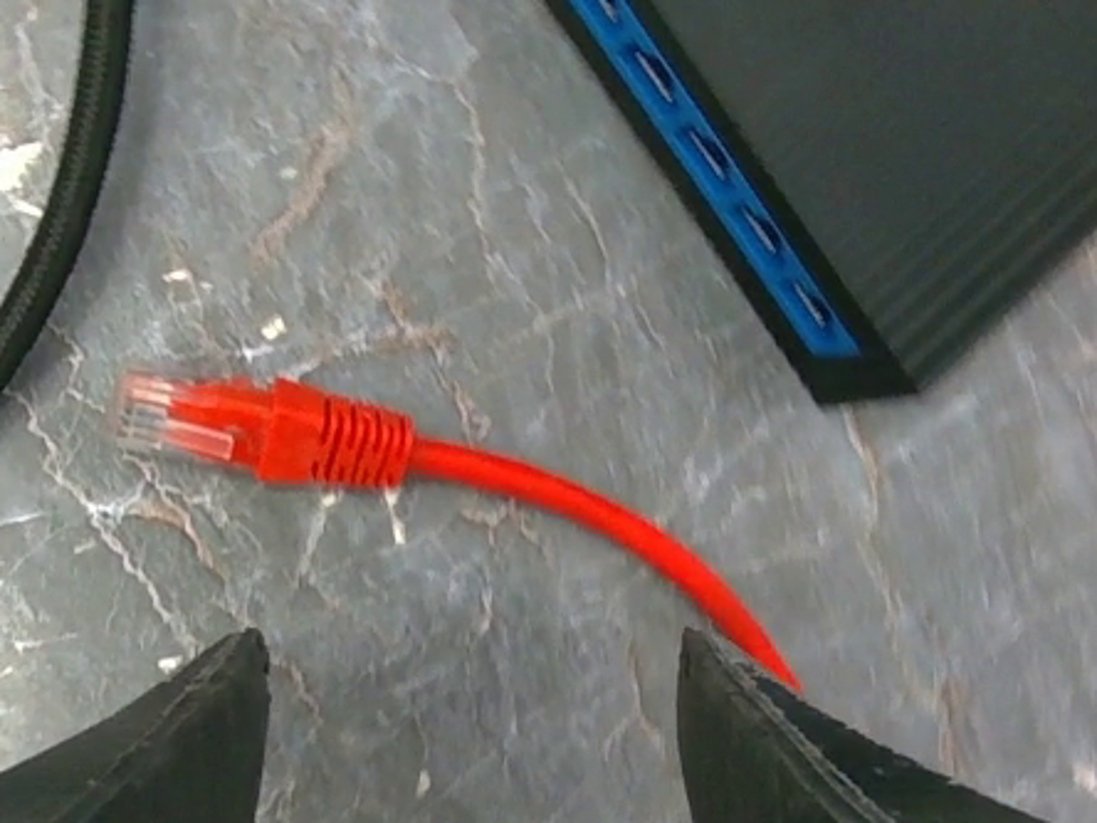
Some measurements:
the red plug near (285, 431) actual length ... 4.4 cm
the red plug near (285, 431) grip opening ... 1.3 cm
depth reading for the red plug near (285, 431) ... 15.2 cm
